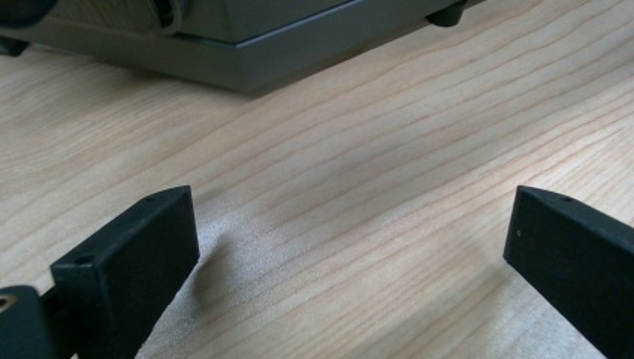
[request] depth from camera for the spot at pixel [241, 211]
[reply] From the viewpoint of this photo, the spot at pixel [241, 211] is 148 mm away.
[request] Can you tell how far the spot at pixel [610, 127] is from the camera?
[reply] From the viewpoint of this photo, the spot at pixel [610, 127] is 166 mm away.
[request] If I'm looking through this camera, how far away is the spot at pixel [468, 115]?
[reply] Looking through the camera, the spot at pixel [468, 115] is about 173 mm away.
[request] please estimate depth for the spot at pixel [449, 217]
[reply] In this image, the depth of the spot at pixel [449, 217] is roughly 144 mm.
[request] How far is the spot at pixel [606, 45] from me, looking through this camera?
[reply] Along the camera's viewing axis, the spot at pixel [606, 45] is 198 mm out.
